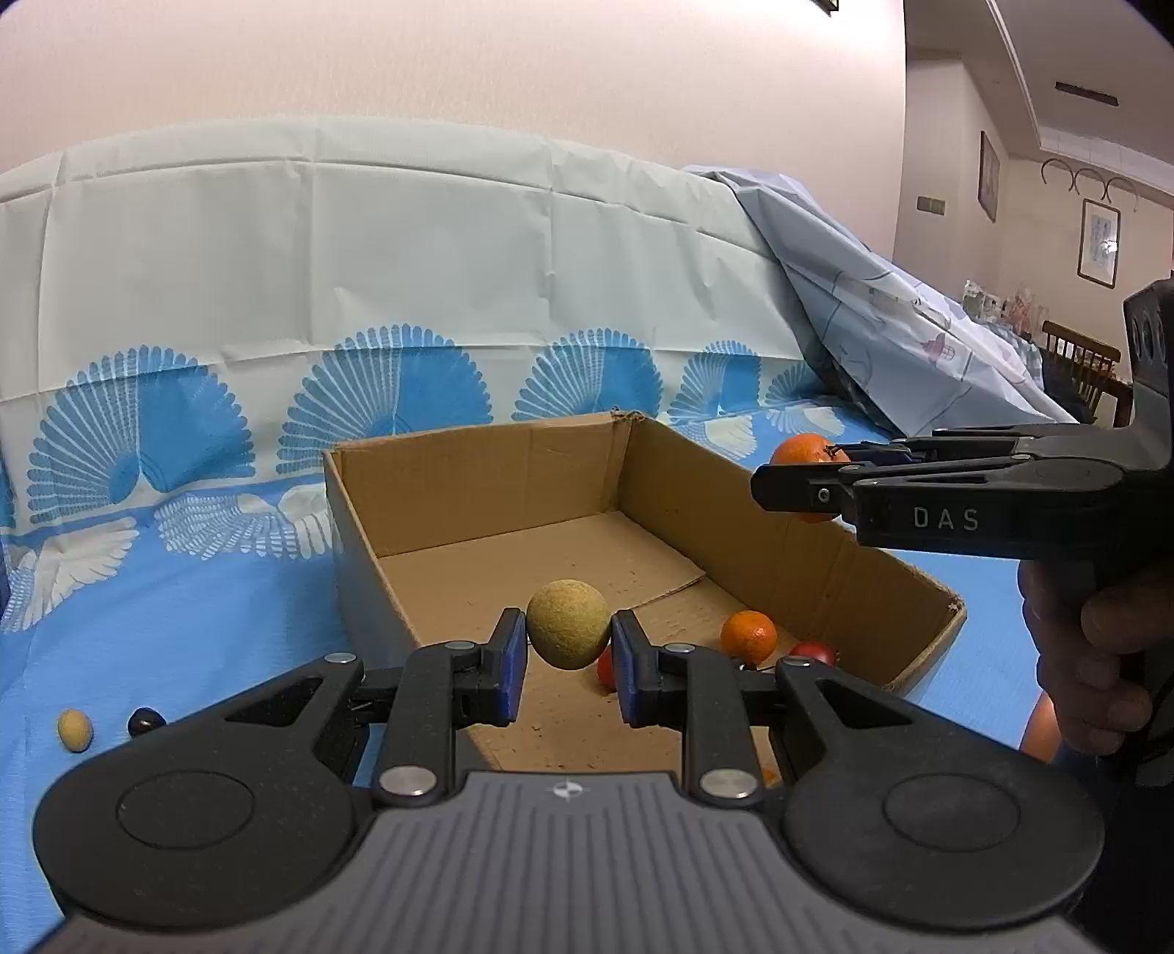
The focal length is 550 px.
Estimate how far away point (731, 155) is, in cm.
102.7
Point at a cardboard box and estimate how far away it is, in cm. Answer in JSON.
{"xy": [450, 525], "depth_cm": 45.2}
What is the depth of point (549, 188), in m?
0.668
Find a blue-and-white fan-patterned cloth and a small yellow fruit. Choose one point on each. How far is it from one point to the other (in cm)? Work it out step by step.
Blue-and-white fan-patterned cloth: pixel (397, 379), depth ≈ 60.2 cm
Small yellow fruit: pixel (569, 617), depth ≈ 14.1 cm
Offset in the image plane ≈ 25.9 cm
Depth offset = 60.2 − 14.1 = 46.1 cm
Distance = √(offset in the image plane² + depth offset²) = √(25.9² + 46.1²) = 52.9 cm
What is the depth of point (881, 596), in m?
0.318
